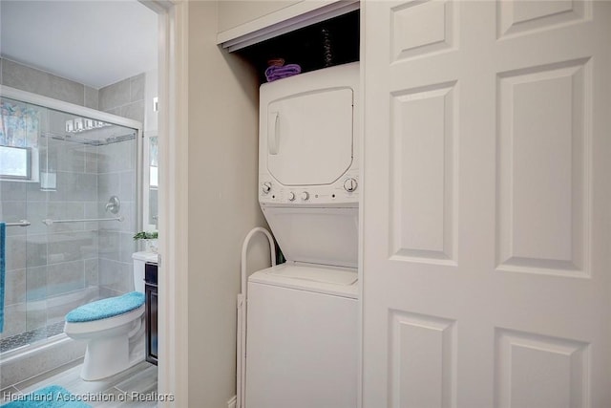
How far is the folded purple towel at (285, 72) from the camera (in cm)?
160.7
